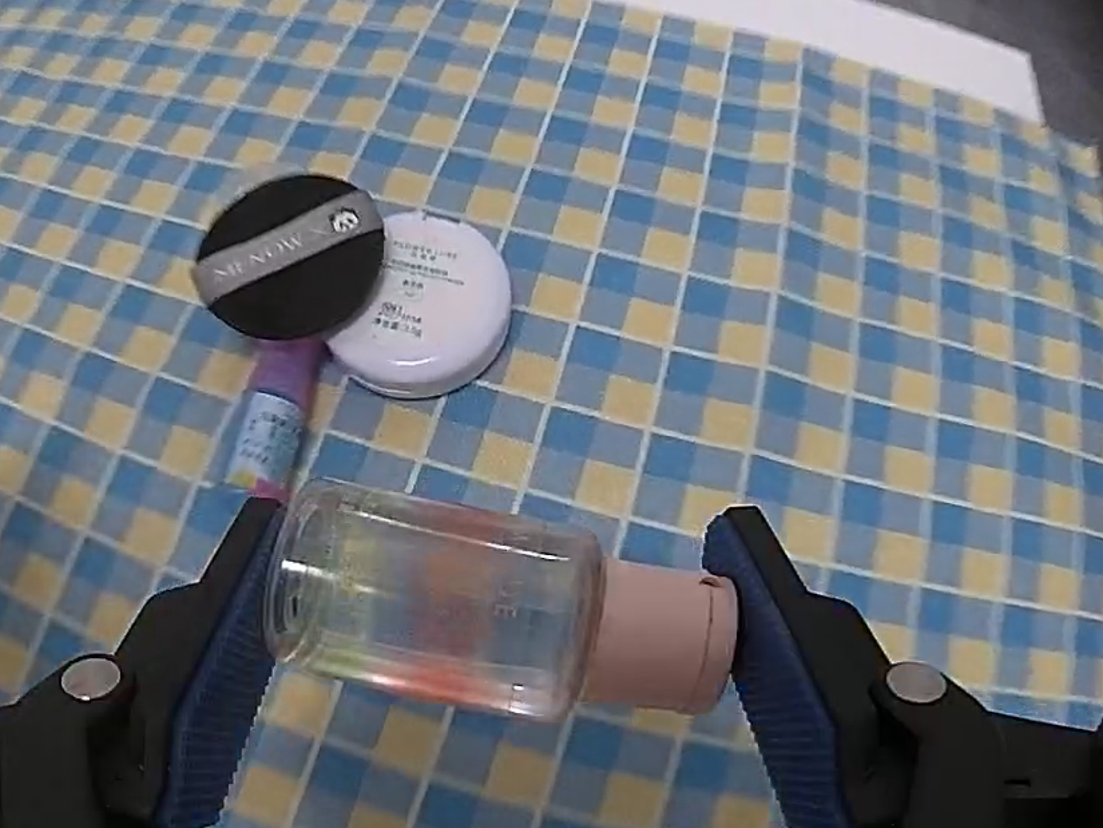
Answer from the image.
Sorting items by how far they are from the camera, farthest first, does the pink cap near x=665, y=642 come after the white compact? Answer in JSON.

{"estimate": "yes"}

If you slide a card upward over the picture from the bottom, which of the white compact or the pink cap near x=665, y=642 disappears sooner? Answer in JSON.

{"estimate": "the pink cap"}

Would a coin placed midway between the pink cap near x=665, y=642 and the white compact be on the right of the white compact in the photo? Answer in JSON.

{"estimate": "yes"}

Someone told to hand over the left one of the pink cap near x=665, y=642 and the purple tube, as seen in this photo, gives the pink cap near x=665, y=642. Was that wrong? Answer in JSON.

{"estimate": "yes"}

For a close-range photo scan at the same distance, which of the pink cap near x=665, y=642 or the white compact would take more shots to cover completely? Answer in JSON.

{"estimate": "the white compact"}

Would panning the wrist camera slightly right bring the purple tube nearer the image centre? Answer in JSON.

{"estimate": "no"}

